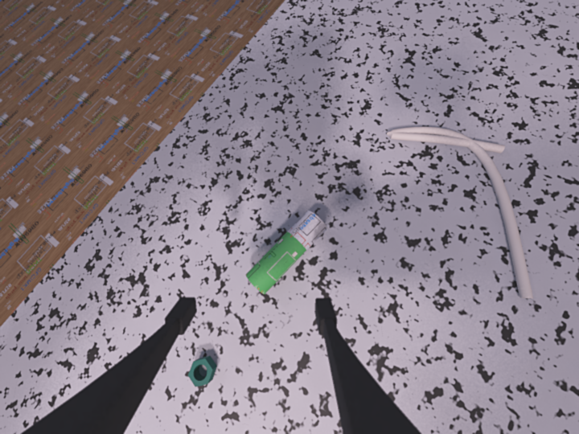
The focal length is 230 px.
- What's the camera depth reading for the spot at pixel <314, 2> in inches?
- 10.9in
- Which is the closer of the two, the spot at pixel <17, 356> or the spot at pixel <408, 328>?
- the spot at pixel <408, 328>
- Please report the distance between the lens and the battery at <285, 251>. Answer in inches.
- 6.7in
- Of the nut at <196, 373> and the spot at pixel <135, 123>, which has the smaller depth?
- the nut at <196, 373>
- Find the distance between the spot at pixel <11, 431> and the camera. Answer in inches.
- 6.9in
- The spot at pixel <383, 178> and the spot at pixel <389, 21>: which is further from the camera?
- the spot at pixel <389, 21>
